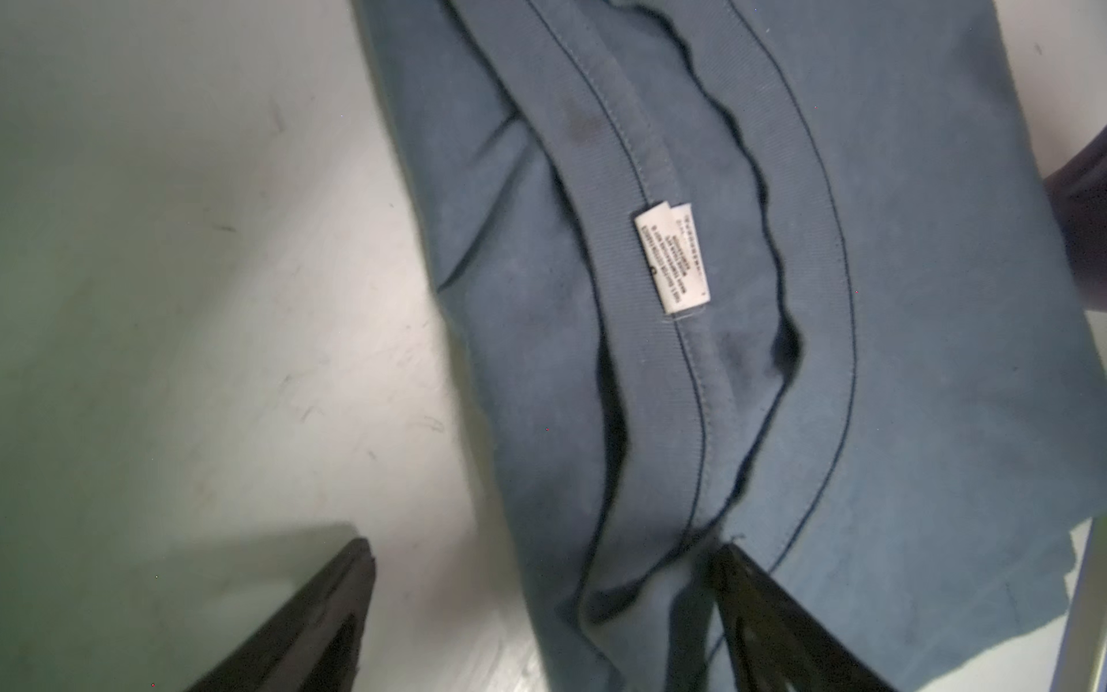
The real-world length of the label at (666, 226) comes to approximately 26 mm.
